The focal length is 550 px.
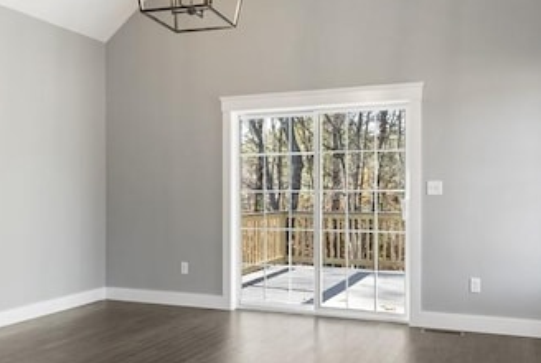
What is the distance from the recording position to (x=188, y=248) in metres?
6.05

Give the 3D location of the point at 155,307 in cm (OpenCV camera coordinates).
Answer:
(-122, 136, 600)

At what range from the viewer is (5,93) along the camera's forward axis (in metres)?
5.39

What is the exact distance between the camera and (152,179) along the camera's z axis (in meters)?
6.26

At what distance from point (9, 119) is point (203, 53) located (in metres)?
2.02

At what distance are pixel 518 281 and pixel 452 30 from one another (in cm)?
229

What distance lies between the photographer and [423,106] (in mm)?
5037

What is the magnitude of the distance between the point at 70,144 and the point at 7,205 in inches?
39.0

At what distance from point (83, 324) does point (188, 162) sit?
6.37 feet

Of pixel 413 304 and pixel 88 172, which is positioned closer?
pixel 413 304

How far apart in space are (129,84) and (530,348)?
4.88 metres

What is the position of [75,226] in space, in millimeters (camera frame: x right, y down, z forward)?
(-2110, 498, 6137)

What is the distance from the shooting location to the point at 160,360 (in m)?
4.10

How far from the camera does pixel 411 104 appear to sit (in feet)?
16.6

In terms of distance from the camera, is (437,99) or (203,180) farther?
(203,180)

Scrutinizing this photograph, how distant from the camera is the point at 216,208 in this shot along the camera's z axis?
592 cm

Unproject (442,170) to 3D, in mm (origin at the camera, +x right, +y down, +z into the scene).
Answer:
(1568, -94, 4947)

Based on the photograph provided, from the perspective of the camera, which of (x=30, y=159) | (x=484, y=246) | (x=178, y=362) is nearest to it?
(x=178, y=362)

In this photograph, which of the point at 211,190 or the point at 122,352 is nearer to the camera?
the point at 122,352

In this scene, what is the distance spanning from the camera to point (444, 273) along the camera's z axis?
16.2ft

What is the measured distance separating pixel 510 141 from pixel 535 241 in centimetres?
89

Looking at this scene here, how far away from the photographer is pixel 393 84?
5.14m

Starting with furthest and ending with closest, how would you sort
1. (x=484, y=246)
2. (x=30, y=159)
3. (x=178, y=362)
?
(x=30, y=159) > (x=484, y=246) > (x=178, y=362)
